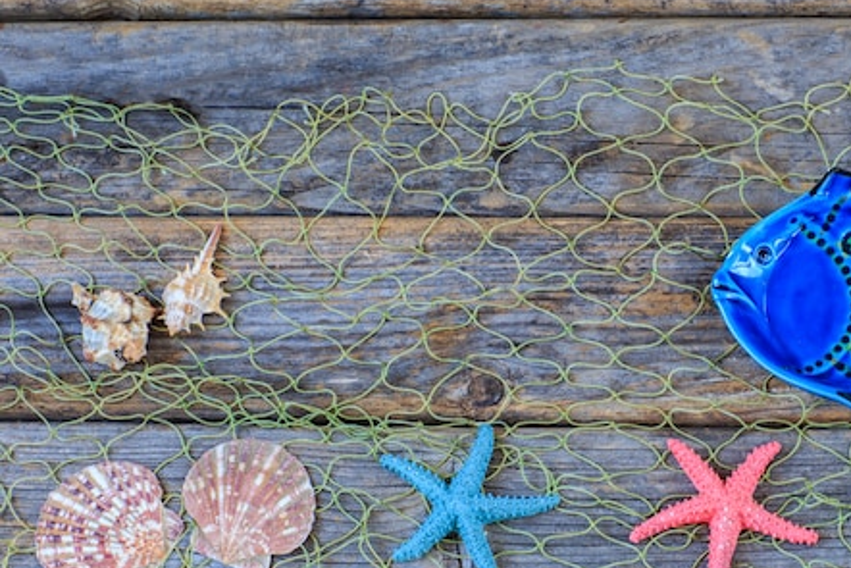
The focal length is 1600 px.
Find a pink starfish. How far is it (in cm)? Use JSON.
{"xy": [724, 509], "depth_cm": 77.1}
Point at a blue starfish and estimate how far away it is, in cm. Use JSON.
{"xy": [463, 507], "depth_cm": 77.5}
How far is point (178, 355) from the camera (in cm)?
80.5
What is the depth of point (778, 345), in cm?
79.7
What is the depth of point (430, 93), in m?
0.809
